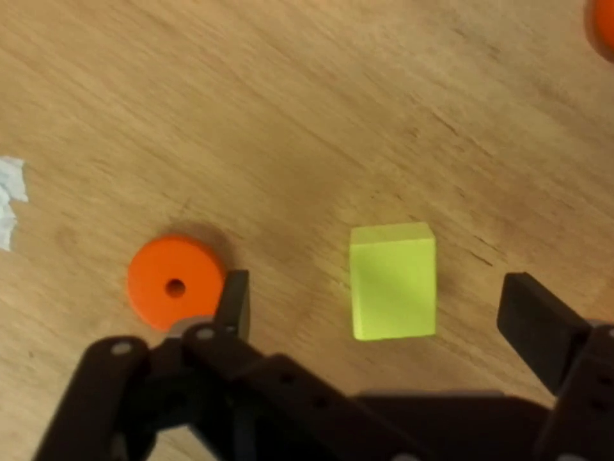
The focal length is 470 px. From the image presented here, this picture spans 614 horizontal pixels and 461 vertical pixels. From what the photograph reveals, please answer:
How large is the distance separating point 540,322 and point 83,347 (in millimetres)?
164

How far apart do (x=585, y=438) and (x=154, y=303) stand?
13.9 centimetres

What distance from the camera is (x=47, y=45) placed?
16.1cm

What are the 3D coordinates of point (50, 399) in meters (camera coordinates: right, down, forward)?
(-0.105, 0.069, 0.187)

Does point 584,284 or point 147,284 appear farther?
point 584,284

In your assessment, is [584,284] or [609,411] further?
[584,284]

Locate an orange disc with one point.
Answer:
[174, 273]

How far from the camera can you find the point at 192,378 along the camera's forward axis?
11.1 centimetres

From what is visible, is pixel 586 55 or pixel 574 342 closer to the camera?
pixel 574 342

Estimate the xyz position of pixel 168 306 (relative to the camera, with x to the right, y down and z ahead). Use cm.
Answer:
(-5.2, 2.8, 17.2)

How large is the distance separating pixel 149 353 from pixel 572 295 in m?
0.166

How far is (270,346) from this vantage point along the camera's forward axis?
0.189 m

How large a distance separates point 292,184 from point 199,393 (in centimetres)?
8.7

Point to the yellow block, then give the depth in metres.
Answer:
(393, 287), 0.157 metres

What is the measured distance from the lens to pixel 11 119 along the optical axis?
6.48 inches

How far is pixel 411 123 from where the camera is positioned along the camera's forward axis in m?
0.175

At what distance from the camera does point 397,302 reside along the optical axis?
0.158 meters

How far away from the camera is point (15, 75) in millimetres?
162

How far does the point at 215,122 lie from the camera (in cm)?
17.0
